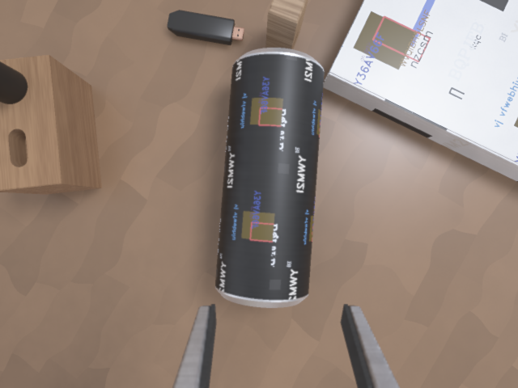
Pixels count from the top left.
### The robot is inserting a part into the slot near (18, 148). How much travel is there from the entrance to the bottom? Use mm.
13

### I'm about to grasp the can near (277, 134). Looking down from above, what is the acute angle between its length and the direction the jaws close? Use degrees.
86

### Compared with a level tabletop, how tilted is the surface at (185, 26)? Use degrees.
1

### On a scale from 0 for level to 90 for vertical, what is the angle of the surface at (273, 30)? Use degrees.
90

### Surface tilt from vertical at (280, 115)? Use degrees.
86

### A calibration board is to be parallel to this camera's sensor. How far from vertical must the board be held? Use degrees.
88

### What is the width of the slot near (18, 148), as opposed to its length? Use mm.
9

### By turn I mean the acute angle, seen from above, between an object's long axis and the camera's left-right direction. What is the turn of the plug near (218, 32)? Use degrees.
10

